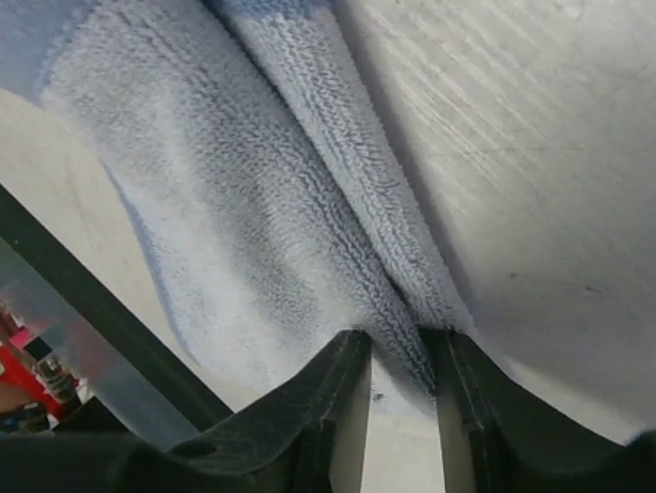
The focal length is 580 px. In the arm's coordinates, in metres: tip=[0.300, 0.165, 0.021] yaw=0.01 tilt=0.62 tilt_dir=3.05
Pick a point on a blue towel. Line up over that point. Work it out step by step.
Blue towel: pixel (204, 180)
Spot straight below the gripper: (392, 335)
Error right in the picture ≈ -0.043 m
Error up in the picture ≈ 0.038 m
Picture right, in the arm's axes = (cos(yaw), sin(yaw)) = (cos(0.01), sin(0.01)) = (1.000, 0.010)
Picture up, in the arm's axes = (-sin(yaw), cos(yaw)) = (-0.010, 1.000)
Move = error right × picture right + error up × picture up = -0.043 × (1.000, 0.010) + 0.038 × (-0.010, 1.000) = (-0.043, 0.038) m
New position = tip + move = (0.300, 0.165) + (-0.043, 0.038) = (0.257, 0.203) m
Distance to move = √((-0.043)² + 0.038²) = 0.057 m
Lined up already (within 0.02 m)? 0.057 ≥ 0.02, so no
